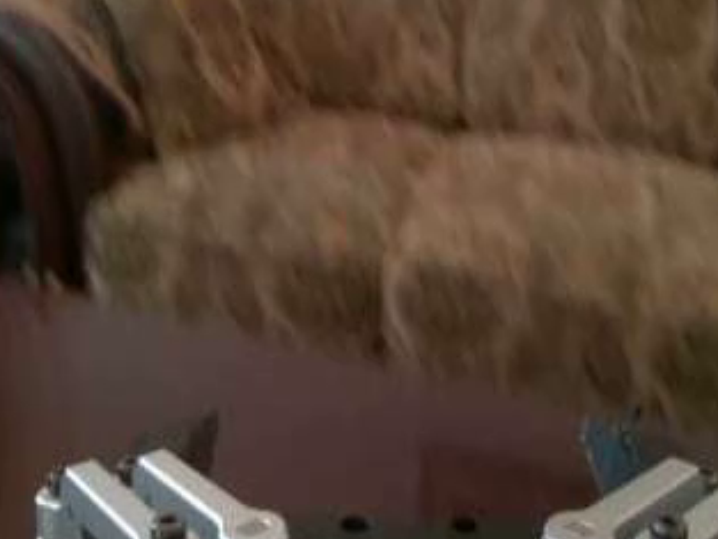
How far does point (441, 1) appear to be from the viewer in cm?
162.7

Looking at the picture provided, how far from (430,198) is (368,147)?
236 mm

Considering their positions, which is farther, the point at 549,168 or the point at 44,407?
the point at 549,168

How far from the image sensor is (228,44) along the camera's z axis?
1503 millimetres

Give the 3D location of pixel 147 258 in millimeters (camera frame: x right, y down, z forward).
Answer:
(-357, -17, 1265)

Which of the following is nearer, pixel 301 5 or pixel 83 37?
pixel 83 37

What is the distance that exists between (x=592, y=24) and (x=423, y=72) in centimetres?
36.7

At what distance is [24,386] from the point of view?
0.722 metres

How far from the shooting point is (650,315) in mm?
1025

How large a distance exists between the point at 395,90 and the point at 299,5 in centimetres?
27.3

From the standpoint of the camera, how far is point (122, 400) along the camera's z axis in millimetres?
712

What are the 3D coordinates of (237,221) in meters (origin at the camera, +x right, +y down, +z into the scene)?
(-0.199, -0.062, 1.226)

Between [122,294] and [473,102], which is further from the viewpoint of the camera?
[473,102]

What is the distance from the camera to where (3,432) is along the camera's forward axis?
66.4cm

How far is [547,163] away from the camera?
1.435 metres

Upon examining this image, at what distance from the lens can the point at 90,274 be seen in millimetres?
1327

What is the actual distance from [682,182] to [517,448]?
2.921ft
